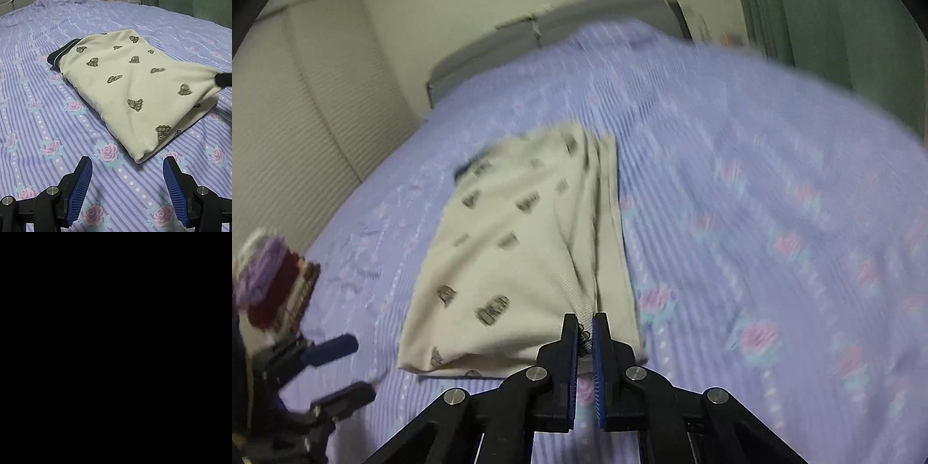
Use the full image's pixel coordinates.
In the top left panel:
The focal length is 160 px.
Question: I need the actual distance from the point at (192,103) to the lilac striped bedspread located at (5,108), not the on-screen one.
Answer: 0.276 metres

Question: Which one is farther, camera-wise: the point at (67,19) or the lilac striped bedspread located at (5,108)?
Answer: the point at (67,19)

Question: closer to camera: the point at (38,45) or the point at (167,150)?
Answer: the point at (167,150)

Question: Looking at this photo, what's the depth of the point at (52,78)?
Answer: 0.263 metres

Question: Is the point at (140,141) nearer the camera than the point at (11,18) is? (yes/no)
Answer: yes

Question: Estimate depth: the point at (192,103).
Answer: 0.177 metres

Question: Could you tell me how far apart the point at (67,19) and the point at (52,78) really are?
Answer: 0.448 metres

